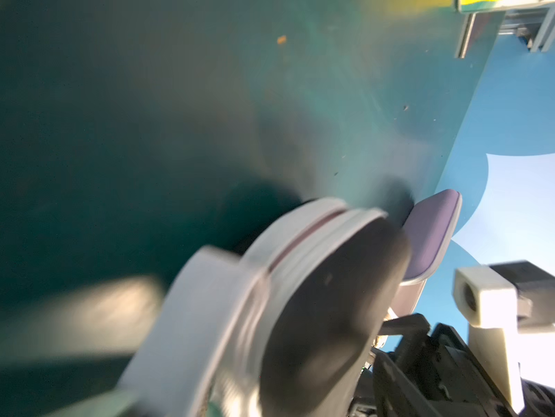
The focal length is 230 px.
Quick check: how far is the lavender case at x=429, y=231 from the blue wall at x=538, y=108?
approximately 0.475 m
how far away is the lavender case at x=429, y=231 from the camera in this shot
approximately 0.301 m
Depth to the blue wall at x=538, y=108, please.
approximately 0.488 m
